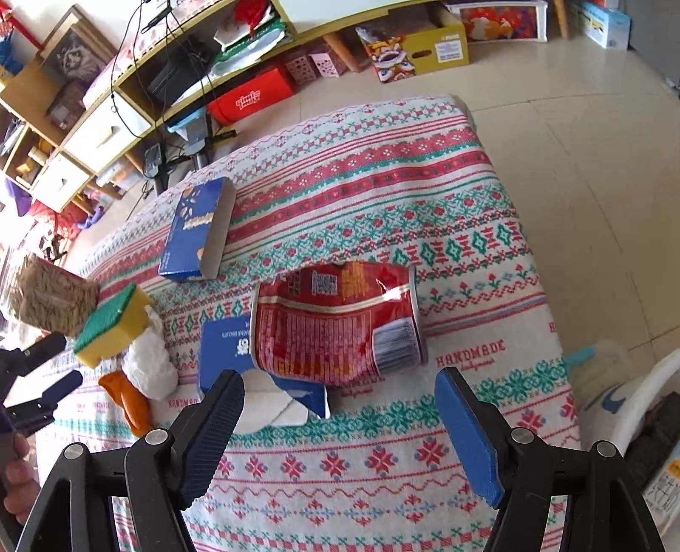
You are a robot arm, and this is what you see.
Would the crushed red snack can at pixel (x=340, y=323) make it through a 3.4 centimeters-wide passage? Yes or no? No
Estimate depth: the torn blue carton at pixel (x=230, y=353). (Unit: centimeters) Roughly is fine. 19 centimeters, roughly.
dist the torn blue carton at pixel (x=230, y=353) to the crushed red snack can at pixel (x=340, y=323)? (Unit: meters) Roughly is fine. 0.09 meters
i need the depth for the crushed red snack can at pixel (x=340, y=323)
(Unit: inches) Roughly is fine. 6 inches or so.
